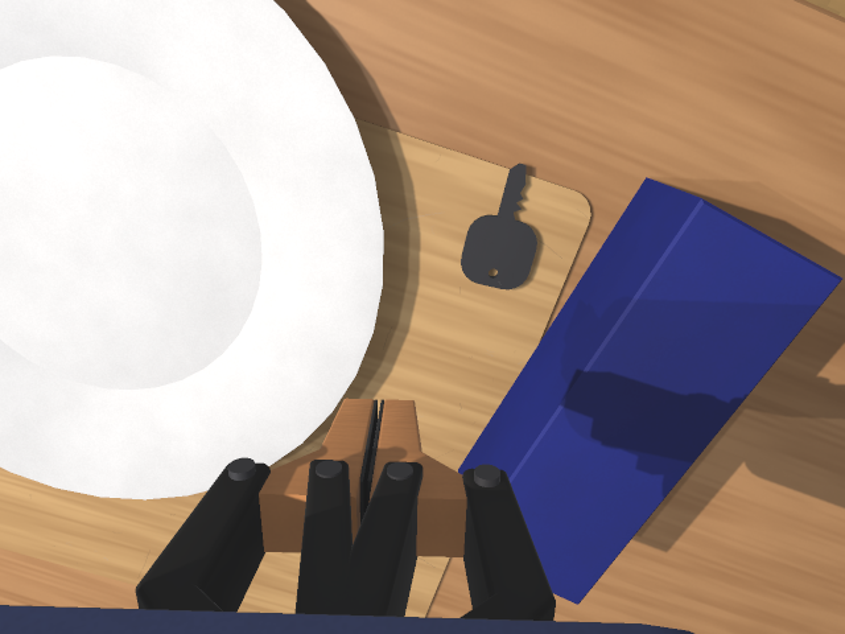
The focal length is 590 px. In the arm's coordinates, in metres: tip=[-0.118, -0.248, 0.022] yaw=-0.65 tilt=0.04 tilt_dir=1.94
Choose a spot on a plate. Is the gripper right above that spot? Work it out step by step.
Plate: pixel (174, 242)
Going straight down, the gripper lands at: (411, 280)
Gap right in the image ≈ -0.094 m
Gap up in the image ≈ 0.014 m
Image right, in the arm's axes = (cos(yaw), sin(yaw)) = (cos(-0.65), sin(-0.65)) = (0.796, -0.605)
Image up, in the arm's axes = (-sin(yaw), cos(yaw)) = (0.605, 0.796)
Move = gap right * image right + gap up * image up = -0.094 * (0.796, -0.605) + 0.014 * (0.605, 0.796) = (-0.066, 0.068) m
Goal = tip + move = (-0.118, -0.248) + (-0.066, 0.068) = (-0.184, -0.180) m
Distance to move = sqrt((-0.066)^2 + 0.068^2) = 0.095 m
Lined up (within 0.02 m)? 0.095 >= 0.02, so no
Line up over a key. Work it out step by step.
Key: pixel (501, 241)
Going straight down, the gripper lands at: (411, 280)
Gap right in the image ≈ 0.035 m
Gap up in the image ≈ 0.018 m
Image right, in the arm's axes = (cos(yaw), sin(yaw)) = (cos(-0.65), sin(-0.65)) = (0.796, -0.605)
Image up, in the arm's axes = (-sin(yaw), cos(yaw)) = (0.605, 0.796)
Move = gap right * image right + gap up * image up = 0.035 * (0.796, -0.605) + 0.018 * (0.605, 0.796) = (0.039, -0.007) m
Goal = tip + move = (-0.118, -0.248) + (0.039, -0.007) = (-0.079, -0.255) m
Distance to move = sqrt(0.039^2 + (-0.007)^2) = 0.040 m
Lined up to begin with (within 0.02 m)? 0.040 >= 0.02, so no
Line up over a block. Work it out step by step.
Block: pixel (642, 374)
Going straight down, the gripper lands at: (411, 280)
Gap right in the image ≈ 0.079 m
Gap up in the image ≈ -0.014 m
Image right, in the arm's axes = (cos(yaw), sin(yaw)) = (cos(-0.65), sin(-0.65)) = (0.796, -0.605)
Image up, in the arm's axes = (-sin(yaw), cos(yaw)) = (0.605, 0.796)
Move = gap right * image right + gap up * image up = 0.079 * (0.796, -0.605) + (-0.014) * (0.605, 0.796) = (0.054, -0.059) m
Goal = tip + move = (-0.118, -0.248) + (0.054, -0.059) = (-0.064, -0.307) m
Distance to move = sqrt(0.054^2 + (-0.059)^2) = 0.080 m
Lined up to begin with (within 0.02 m)? 0.080 >= 0.02, so no
